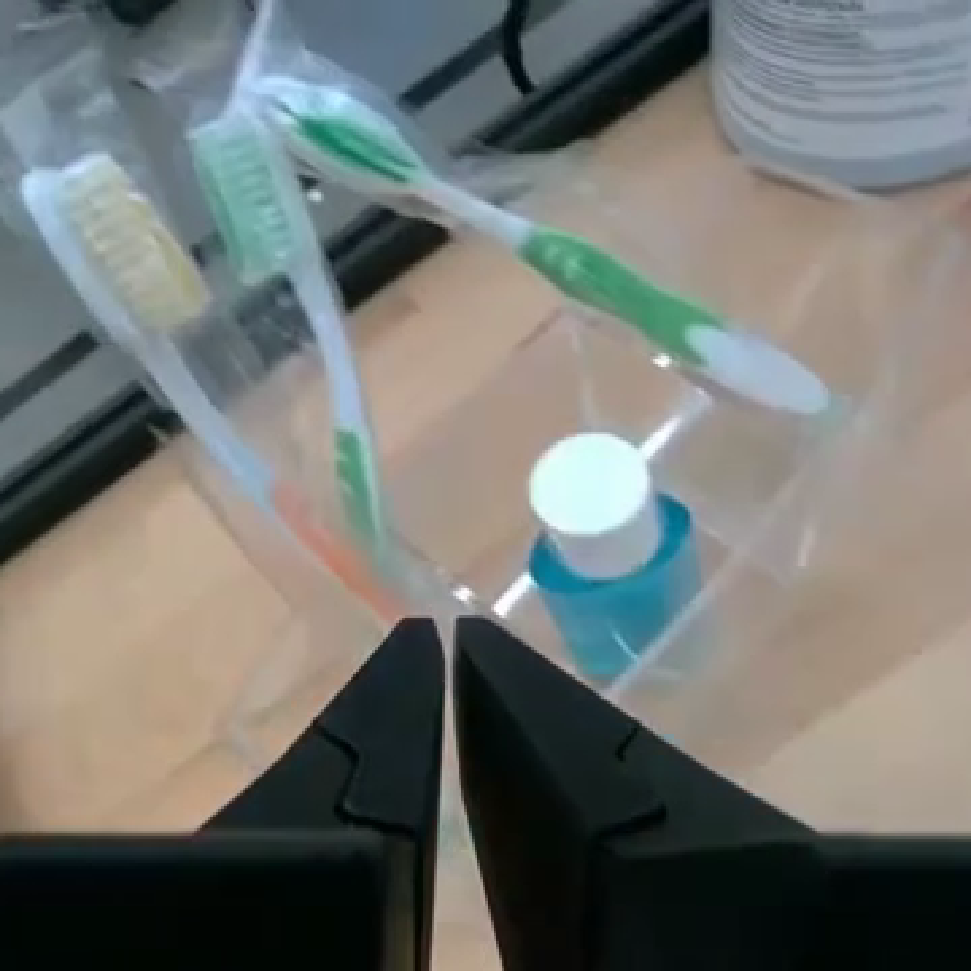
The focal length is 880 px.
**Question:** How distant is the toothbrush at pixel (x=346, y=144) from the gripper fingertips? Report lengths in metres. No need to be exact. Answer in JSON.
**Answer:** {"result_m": 0.09}

